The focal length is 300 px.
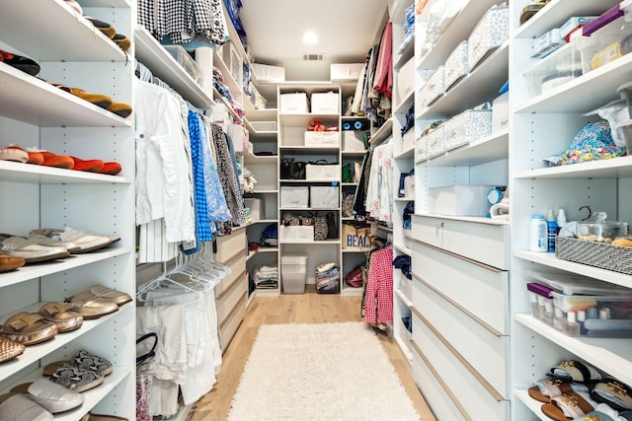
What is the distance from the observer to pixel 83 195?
110 centimetres

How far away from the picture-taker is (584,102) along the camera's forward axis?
32.2 inches

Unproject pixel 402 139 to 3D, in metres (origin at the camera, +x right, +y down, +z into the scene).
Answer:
(0.61, -0.50, 2.12)

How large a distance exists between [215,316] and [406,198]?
1362 mm

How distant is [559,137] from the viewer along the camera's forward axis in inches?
35.9

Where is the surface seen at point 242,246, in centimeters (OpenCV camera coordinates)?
(-64, 32, 262)

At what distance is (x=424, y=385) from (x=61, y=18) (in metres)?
2.09

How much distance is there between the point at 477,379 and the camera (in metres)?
1.08

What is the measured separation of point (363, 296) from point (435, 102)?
6.06ft

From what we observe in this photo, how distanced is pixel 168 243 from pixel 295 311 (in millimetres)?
1973

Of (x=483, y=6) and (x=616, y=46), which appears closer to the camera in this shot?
(x=616, y=46)

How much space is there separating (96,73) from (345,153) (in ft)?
8.61

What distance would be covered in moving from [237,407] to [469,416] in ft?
3.55

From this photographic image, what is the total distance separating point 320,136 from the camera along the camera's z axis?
10.9 ft

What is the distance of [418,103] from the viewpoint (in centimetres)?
174

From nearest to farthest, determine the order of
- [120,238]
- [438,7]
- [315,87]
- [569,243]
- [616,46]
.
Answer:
[616,46], [569,243], [120,238], [438,7], [315,87]

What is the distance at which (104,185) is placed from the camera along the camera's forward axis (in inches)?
43.7

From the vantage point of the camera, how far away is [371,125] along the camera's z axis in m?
3.15

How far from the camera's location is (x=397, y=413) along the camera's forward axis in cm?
150

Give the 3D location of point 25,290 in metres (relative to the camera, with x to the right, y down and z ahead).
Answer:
(-1.01, 0.28, 1.04)

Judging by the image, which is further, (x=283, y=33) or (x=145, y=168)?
(x=283, y=33)

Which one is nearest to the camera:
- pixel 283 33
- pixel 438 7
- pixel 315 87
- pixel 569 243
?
pixel 569 243

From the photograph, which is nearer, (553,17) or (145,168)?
(553,17)
